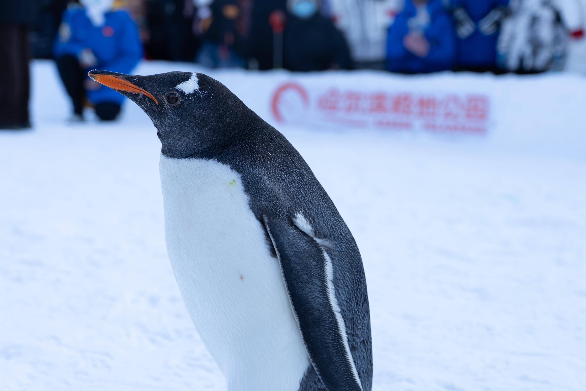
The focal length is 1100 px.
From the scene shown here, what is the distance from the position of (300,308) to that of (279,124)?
8.88 metres

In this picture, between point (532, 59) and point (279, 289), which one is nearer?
point (279, 289)

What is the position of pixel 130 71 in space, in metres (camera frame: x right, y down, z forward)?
(-1.54, -1.18, 10.50)

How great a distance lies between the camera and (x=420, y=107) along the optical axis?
889 cm

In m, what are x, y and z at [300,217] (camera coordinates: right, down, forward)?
(0.01, 0.04, 1.77)

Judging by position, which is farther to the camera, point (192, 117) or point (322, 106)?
point (322, 106)

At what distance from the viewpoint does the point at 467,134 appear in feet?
28.0

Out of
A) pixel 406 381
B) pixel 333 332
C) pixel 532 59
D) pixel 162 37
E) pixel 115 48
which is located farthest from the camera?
pixel 162 37

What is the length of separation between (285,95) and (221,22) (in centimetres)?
193

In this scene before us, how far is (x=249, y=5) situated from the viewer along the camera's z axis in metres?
12.2

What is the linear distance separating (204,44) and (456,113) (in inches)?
177

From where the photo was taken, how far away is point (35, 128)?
8.98 metres

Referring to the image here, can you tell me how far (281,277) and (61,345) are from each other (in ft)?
3.12

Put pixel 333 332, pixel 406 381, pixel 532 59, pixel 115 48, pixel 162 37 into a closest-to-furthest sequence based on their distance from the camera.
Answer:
1. pixel 333 332
2. pixel 406 381
3. pixel 532 59
4. pixel 115 48
5. pixel 162 37

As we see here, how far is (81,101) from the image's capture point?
10.8 meters

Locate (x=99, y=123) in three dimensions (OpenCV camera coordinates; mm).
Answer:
(-1878, -704, 10727)

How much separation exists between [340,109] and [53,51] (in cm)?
322

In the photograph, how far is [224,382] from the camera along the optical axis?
231 centimetres

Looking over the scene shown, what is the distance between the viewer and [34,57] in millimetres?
13508

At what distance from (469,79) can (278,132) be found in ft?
22.0

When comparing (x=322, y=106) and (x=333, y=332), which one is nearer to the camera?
(x=333, y=332)

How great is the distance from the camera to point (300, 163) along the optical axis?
1914 millimetres

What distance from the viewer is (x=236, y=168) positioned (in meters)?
1.78
